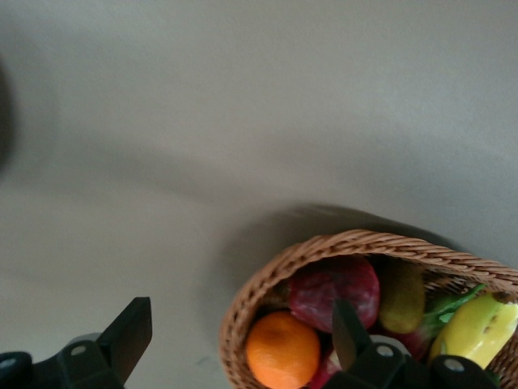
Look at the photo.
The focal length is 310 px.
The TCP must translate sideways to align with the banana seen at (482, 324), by 0.191 m right.
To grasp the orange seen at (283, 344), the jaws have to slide right.
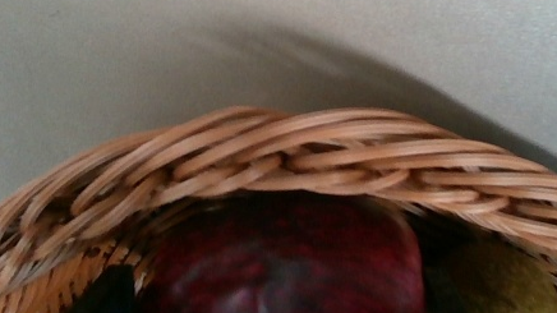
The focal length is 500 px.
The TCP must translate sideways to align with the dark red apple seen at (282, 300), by 0.004 m right.
